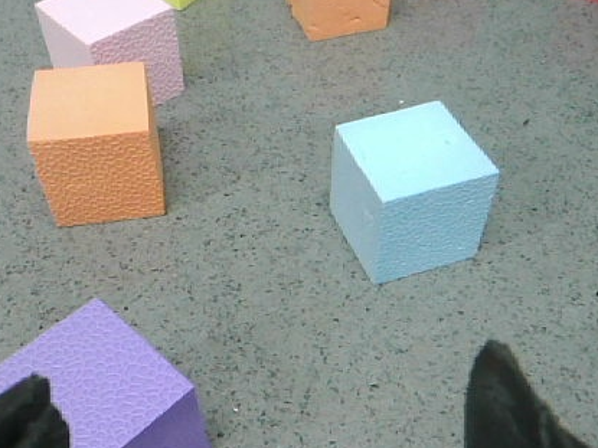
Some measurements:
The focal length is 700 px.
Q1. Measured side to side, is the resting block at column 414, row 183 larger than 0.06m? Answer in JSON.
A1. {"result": true}

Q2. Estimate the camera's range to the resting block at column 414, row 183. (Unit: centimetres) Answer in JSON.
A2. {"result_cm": 32}

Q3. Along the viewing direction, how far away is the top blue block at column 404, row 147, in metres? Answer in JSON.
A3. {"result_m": 0.34}

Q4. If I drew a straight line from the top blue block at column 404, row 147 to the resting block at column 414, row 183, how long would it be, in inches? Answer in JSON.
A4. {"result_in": 1}

